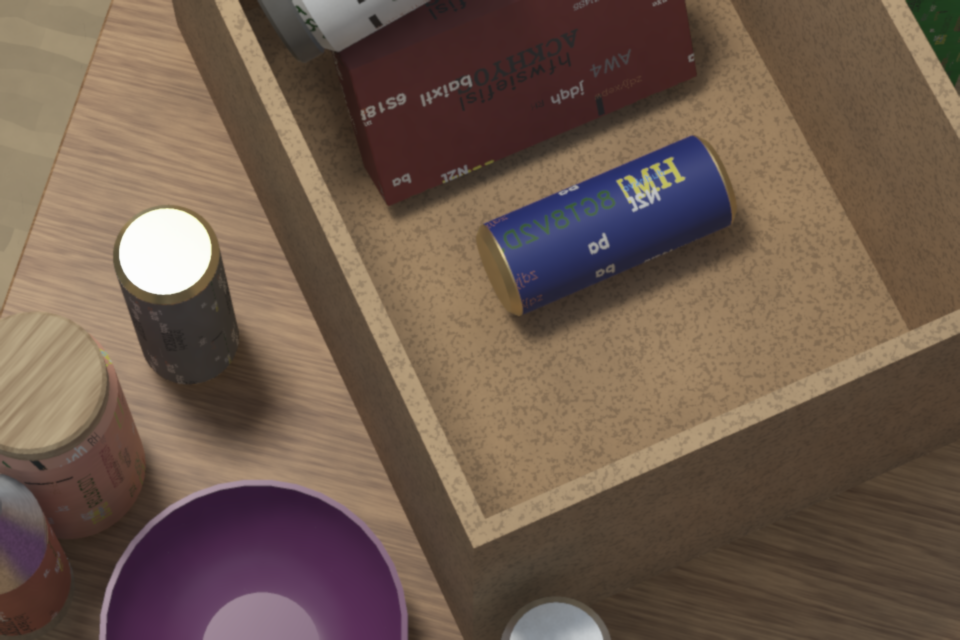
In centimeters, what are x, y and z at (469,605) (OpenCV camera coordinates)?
(-0.5, 13.9, 134.1)

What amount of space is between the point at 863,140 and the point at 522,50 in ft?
0.61

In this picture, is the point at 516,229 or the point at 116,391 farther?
the point at 516,229

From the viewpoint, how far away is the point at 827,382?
125.3 cm

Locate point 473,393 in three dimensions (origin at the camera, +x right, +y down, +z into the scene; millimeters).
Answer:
(-3, 39, 1479)

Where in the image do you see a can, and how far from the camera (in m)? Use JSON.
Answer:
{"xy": [606, 224], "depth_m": 1.456}

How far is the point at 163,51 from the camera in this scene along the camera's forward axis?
61.00 inches

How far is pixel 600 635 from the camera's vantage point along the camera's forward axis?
130.0cm

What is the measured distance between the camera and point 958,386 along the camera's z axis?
1.36m

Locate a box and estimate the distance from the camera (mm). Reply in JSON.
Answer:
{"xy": [500, 79], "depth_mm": 1471}

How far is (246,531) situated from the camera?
1433mm

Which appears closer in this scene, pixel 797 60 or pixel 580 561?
pixel 580 561

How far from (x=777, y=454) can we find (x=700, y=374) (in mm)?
168

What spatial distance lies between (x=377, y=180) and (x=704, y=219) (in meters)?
0.18

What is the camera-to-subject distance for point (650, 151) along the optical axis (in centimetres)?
152.7

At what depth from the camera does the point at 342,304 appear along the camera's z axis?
1.33 m

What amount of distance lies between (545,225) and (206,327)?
188 millimetres

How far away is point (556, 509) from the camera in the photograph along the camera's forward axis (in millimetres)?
1232
